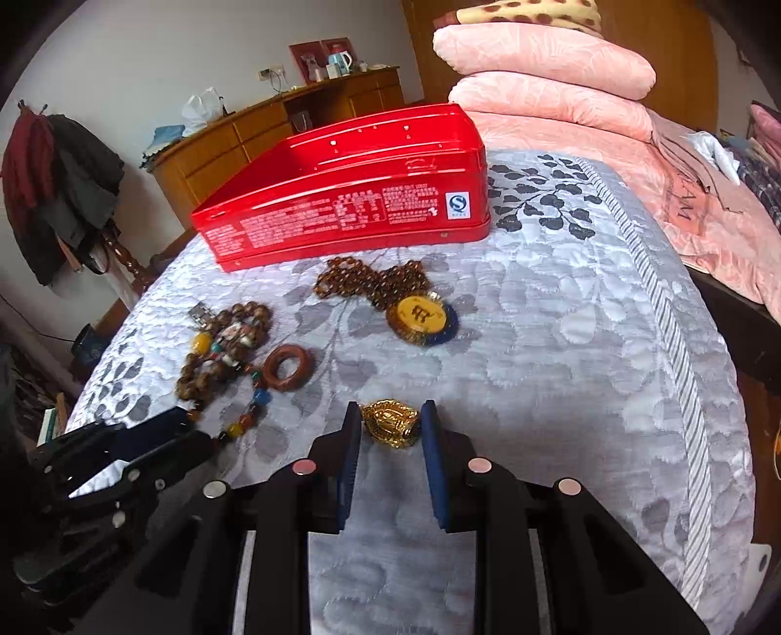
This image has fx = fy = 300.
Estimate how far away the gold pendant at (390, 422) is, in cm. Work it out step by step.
Real size ~ 2.0 cm
Edge pixels: (390, 399), (390, 446)
Size in the image = 446 - 399 = 47 px
Distance from the camera = focal length * real size / size in the image = 300 * 2.0 / 47 = 12.8 cm
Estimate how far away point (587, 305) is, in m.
0.145
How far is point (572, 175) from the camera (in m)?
0.251
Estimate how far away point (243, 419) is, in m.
0.139
